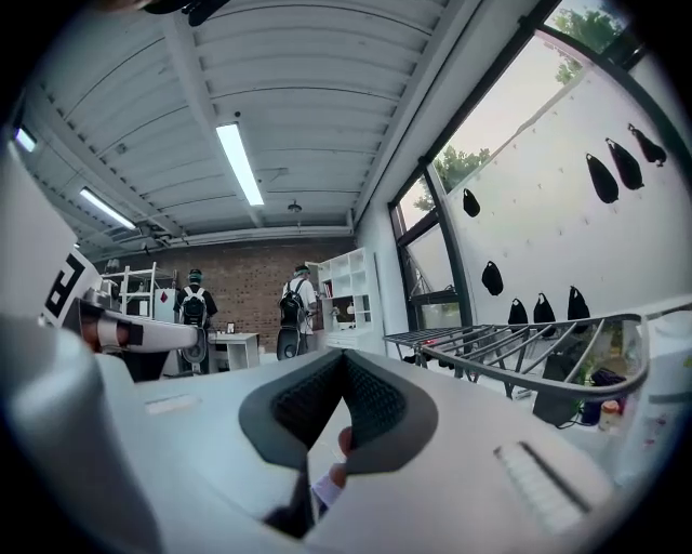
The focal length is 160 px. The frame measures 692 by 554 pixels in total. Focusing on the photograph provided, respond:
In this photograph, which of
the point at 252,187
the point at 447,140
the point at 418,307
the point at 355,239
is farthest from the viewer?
the point at 355,239

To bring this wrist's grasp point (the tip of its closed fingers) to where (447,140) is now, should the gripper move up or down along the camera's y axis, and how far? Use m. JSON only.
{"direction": "up", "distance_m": 1.336}

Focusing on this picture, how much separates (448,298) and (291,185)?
248.9 centimetres

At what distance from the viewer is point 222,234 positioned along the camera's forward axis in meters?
2.576

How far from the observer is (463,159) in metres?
1.109

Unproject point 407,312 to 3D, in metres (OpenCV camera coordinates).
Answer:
(0.824, 0.557, 2.075)

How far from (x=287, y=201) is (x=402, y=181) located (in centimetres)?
185.4

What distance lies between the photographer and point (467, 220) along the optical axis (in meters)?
1.187

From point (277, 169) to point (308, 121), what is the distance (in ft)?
2.589

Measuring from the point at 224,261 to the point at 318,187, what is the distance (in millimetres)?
2331

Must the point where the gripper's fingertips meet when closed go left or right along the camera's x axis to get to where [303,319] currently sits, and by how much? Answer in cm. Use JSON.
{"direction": "left", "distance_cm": 50.2}

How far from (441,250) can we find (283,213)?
8.837 feet

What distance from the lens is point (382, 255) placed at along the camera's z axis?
2243 mm

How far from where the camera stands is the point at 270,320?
2771mm

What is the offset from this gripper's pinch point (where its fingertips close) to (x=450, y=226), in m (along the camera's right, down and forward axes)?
(0.974, -0.457, 1.228)

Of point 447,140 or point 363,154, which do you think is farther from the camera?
point 363,154

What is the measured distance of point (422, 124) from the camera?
44.94 inches

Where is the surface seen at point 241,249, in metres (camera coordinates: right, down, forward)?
(-2.077, -0.422, 2.954)

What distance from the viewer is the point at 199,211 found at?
2.294m

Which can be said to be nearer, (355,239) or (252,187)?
(252,187)

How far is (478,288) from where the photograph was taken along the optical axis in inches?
44.71

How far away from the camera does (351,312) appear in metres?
2.403

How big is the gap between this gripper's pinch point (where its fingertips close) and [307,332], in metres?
2.010

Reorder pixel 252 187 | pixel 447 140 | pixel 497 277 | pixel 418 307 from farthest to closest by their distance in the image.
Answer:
pixel 418 307 → pixel 252 187 → pixel 447 140 → pixel 497 277

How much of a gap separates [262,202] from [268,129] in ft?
3.040

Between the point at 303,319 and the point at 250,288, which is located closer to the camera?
the point at 303,319

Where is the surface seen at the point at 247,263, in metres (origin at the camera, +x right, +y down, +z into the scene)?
(-1.916, -0.137, 2.917)
